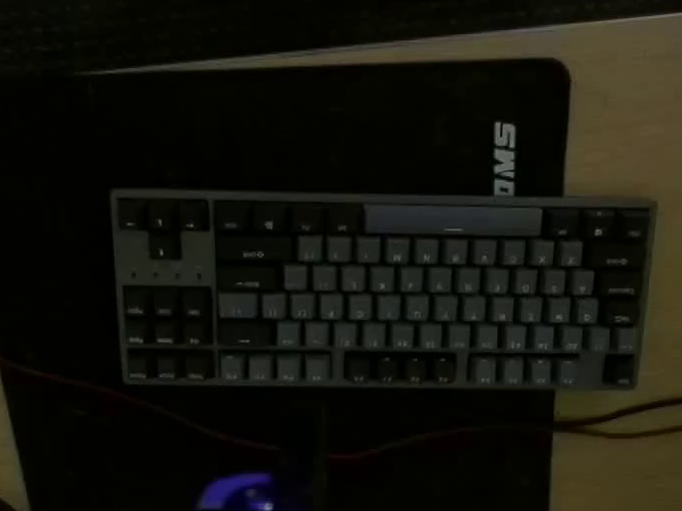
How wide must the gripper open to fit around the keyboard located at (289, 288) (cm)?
~13 centimetres
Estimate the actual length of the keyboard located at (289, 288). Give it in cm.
~36 centimetres
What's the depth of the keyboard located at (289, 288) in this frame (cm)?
~49 centimetres
